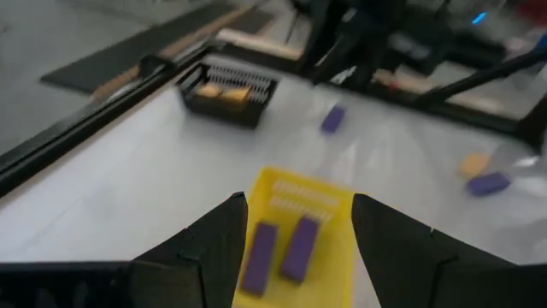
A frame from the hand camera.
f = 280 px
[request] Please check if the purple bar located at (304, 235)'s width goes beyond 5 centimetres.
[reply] no
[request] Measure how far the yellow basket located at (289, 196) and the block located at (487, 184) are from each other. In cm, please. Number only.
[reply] 35.7
